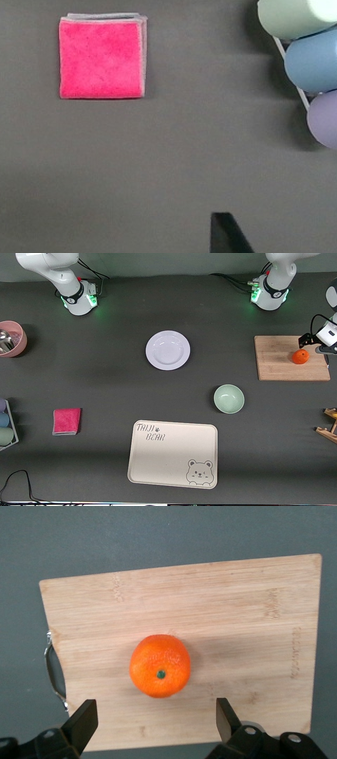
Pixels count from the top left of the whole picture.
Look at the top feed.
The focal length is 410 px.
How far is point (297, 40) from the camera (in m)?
0.514
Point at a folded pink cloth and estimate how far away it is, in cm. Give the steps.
Location: (101, 56)
Opposite edges: (59, 56), (146, 56)
Span in the image = 146 - 59 = 87 px
True span ≈ 12.4 cm
Distance = focal length × true span / span in the image = 410 × 12.4 / 87 = 58.4 cm
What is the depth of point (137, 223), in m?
0.609
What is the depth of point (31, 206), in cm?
61.7
